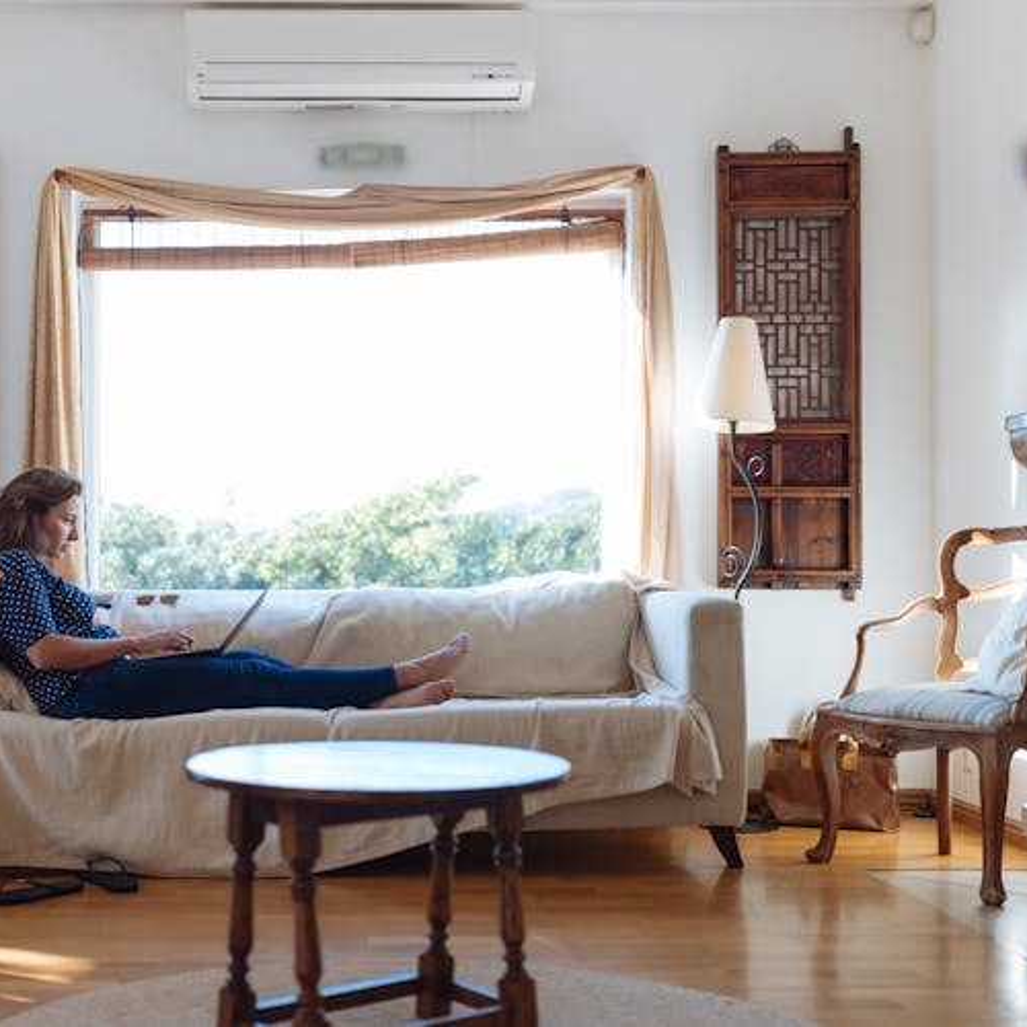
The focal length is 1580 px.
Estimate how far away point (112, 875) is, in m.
3.89
